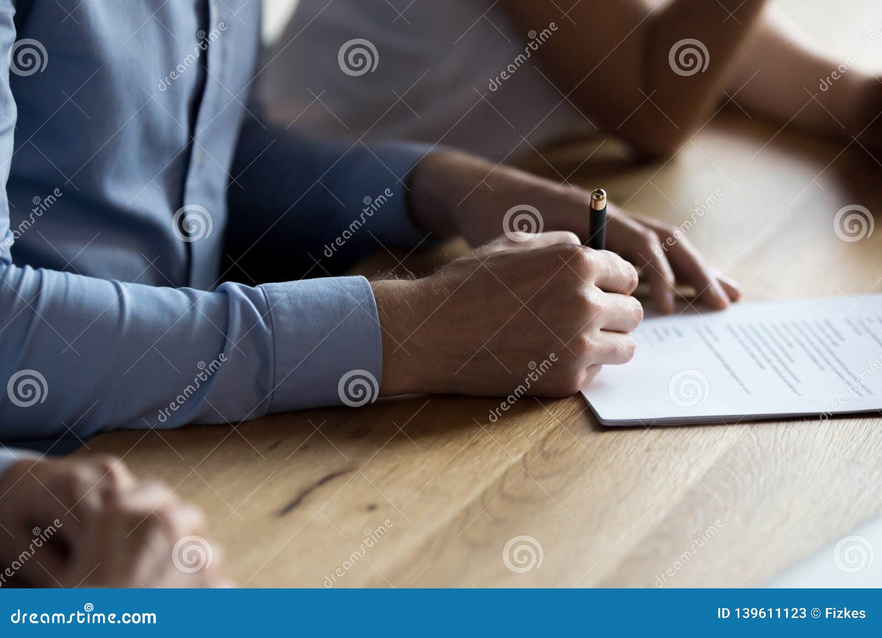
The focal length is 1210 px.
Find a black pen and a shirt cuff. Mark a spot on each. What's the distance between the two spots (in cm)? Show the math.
Black pen: pixel (597, 220), depth: about 77.0 cm
Shirt cuff: pixel (324, 343), depth: about 68.7 cm
Difference across the image: about 18.2 cm
Depth difference = 77.0 - 68.7 = 8.3 cm
Straight-line distance = sqrt(difference across the image^2 + depth difference^2) = sqrt(18.2^2 + 8.3^2) = 20.0 cm
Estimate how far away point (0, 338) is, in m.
0.638
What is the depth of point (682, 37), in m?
1.130
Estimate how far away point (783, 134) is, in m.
1.103
